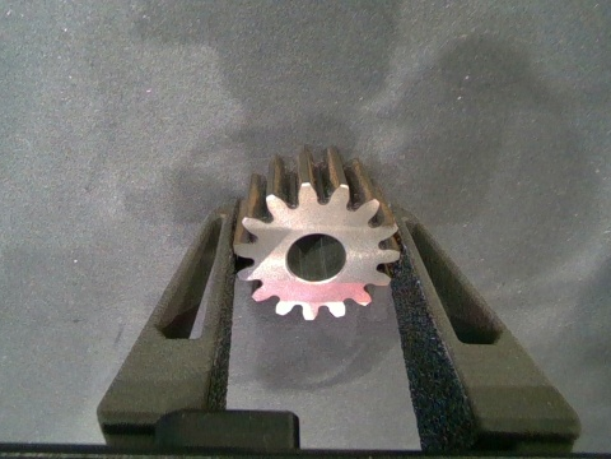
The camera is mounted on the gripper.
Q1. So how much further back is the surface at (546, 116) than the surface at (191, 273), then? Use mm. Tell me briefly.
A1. Something like 24 millimeters.

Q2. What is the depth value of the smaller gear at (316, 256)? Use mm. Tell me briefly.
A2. Looks like 115 millimeters.

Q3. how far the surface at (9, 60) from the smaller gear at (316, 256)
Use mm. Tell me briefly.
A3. Around 94 millimeters.

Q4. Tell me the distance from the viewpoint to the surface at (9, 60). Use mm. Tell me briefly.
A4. Estimated at 98 millimeters.

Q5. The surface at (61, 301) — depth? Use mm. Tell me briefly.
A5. Looks like 139 millimeters.

